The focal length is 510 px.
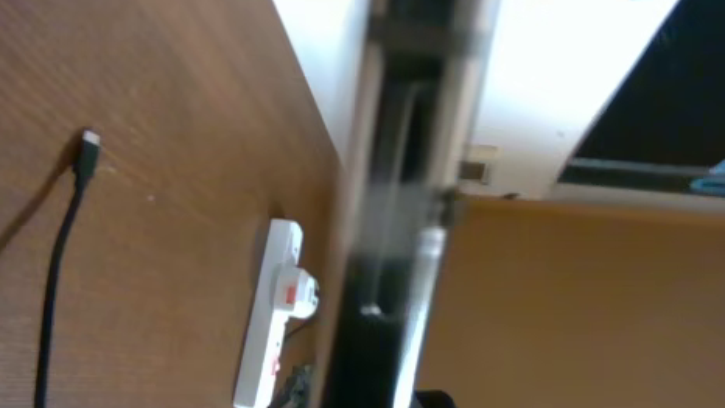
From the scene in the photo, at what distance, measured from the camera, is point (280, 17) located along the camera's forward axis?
1.757 ft

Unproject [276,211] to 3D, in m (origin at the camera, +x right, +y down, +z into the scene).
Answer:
(-0.101, 0.008, 0.589)

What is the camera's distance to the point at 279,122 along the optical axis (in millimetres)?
567

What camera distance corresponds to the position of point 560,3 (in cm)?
46.6

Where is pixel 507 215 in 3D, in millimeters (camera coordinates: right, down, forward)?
(277, 22, 966)

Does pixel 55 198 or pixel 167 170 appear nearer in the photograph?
pixel 55 198

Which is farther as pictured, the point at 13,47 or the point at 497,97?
the point at 497,97

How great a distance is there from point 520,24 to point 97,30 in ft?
1.26

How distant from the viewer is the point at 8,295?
22.8 cm

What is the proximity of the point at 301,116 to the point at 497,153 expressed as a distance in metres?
0.32

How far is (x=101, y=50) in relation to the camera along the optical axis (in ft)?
0.91

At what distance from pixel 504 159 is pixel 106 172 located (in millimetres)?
638

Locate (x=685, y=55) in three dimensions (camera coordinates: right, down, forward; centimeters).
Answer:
(36.4, -16.7, 57.0)

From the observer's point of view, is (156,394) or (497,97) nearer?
(156,394)

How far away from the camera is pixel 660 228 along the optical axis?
0.92 metres

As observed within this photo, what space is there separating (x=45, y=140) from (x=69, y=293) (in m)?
0.08

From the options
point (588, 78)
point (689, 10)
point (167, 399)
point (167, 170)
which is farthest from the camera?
point (588, 78)

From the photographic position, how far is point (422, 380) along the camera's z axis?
34.97 inches

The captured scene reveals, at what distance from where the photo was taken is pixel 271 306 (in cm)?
53.3

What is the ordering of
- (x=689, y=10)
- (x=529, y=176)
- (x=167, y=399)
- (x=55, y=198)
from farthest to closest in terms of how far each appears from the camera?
(x=529, y=176)
(x=689, y=10)
(x=167, y=399)
(x=55, y=198)

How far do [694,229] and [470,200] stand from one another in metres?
0.40

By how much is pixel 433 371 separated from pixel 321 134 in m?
0.46

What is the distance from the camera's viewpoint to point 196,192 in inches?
15.56
